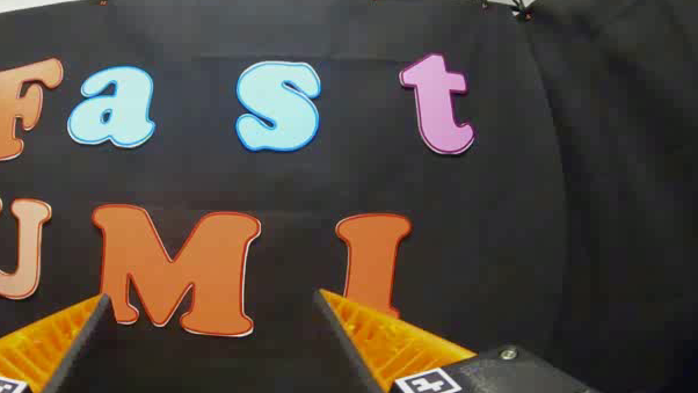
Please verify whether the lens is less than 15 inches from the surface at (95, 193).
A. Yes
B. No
B.
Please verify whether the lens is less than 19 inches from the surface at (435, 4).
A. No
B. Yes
A.
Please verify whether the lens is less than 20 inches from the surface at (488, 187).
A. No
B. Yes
A.
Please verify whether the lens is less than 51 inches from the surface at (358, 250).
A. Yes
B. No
A.
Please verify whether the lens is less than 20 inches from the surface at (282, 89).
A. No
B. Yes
A.
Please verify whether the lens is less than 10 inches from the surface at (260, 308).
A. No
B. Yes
A.
